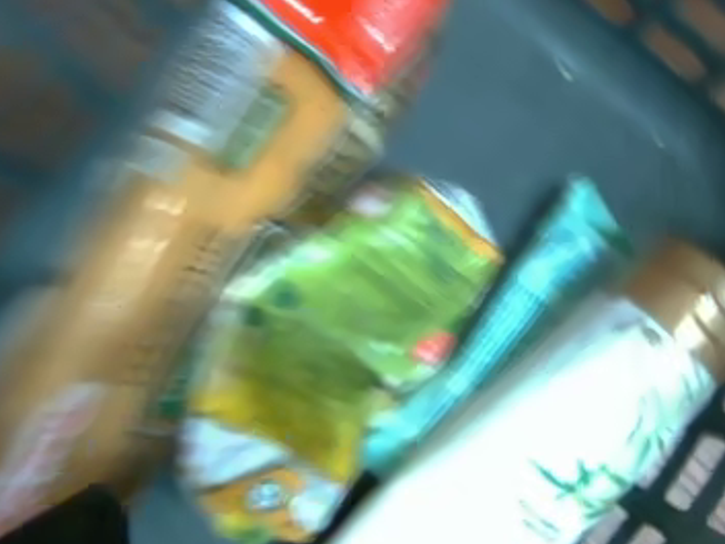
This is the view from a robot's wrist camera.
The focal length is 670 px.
viewer distance to the green pouch at (346, 315):
22.1 cm.
farther item, the white bottle at (520, 489) vs the teal bar at (530, 315):
The teal bar.
sensor-to-amber bottle at (204, 181) distance:
20.0 cm.
more distant: point (442, 25) or point (5, 446):
Point (442, 25).
point (333, 9) depth value:
21.1 cm.
